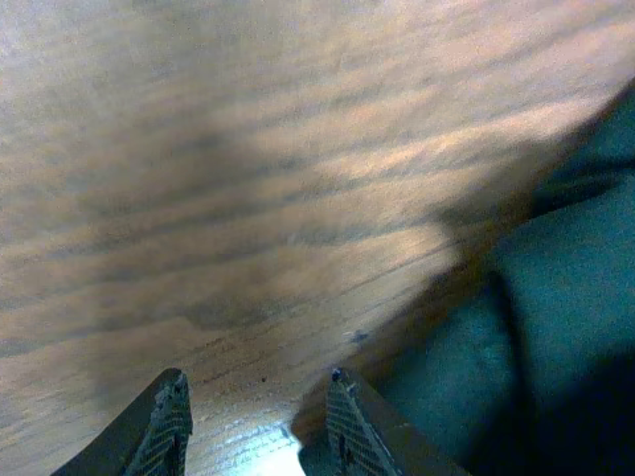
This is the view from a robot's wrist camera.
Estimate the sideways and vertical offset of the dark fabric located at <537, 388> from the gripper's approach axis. right 8.3 centimeters; down 2.2 centimeters
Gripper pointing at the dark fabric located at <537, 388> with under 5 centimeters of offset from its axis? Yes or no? no
